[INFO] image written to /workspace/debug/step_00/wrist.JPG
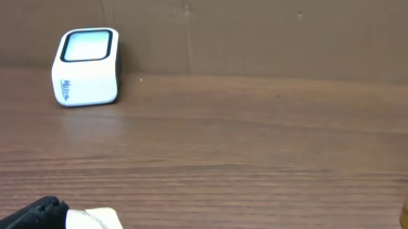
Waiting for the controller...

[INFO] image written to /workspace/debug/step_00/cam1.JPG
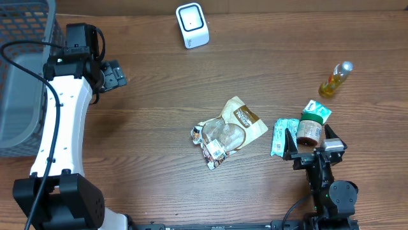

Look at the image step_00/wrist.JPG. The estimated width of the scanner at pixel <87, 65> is 4 inches.
